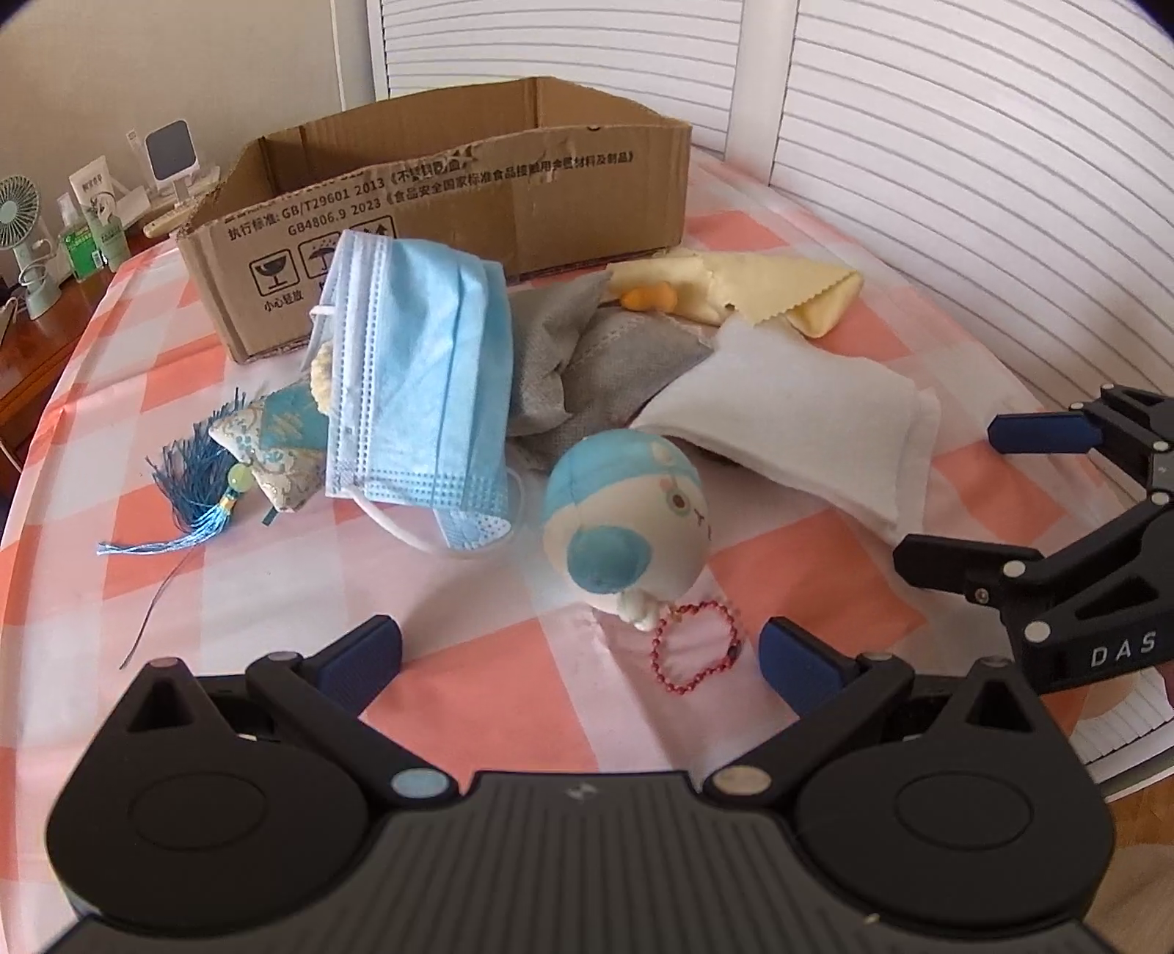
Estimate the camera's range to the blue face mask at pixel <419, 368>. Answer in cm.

Looks like 16.3 centimetres.

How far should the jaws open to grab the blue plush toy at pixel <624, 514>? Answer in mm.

roughly 46 millimetres

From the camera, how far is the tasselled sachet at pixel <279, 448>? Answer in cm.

Approximately 16.2 centimetres.

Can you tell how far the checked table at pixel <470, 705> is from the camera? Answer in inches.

Depth: 5.4 inches.

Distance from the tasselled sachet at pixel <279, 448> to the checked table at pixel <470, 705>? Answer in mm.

approx 103 millimetres

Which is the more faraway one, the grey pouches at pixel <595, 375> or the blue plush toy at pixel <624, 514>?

That's the grey pouches.

